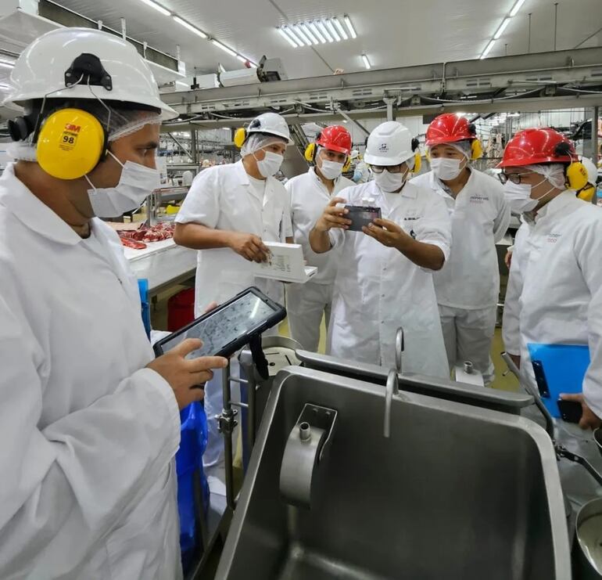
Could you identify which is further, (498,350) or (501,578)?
(498,350)

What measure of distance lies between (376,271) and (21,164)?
1321 mm

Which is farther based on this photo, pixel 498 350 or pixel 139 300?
pixel 498 350

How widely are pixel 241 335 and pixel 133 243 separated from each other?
2819 mm

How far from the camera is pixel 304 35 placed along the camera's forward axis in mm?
5938

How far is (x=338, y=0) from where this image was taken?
473cm

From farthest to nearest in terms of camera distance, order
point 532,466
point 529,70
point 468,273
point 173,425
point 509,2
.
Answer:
point 509,2, point 529,70, point 468,273, point 532,466, point 173,425

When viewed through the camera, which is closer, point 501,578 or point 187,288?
point 501,578

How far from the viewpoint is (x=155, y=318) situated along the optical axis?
3.45m

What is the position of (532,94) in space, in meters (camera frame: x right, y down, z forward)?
(2.05, -1.73, 3.44)

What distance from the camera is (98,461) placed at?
0.60 m

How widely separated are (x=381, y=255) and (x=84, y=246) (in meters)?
1.23

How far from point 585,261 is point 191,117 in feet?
15.2

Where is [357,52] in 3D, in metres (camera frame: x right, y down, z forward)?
(0.98, -4.12, 6.73)

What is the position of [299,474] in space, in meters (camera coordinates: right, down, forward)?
(0.00, 0.41, 0.87)

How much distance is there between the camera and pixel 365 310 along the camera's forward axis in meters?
1.76

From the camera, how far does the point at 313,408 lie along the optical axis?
1.00 meters

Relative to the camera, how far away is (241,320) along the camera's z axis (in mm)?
949

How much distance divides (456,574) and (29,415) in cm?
102

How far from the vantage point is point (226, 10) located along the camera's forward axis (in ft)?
16.7

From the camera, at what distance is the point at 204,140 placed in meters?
12.7

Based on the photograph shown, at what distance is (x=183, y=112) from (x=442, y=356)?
4176mm

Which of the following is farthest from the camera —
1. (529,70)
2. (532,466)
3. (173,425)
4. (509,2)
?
(509,2)
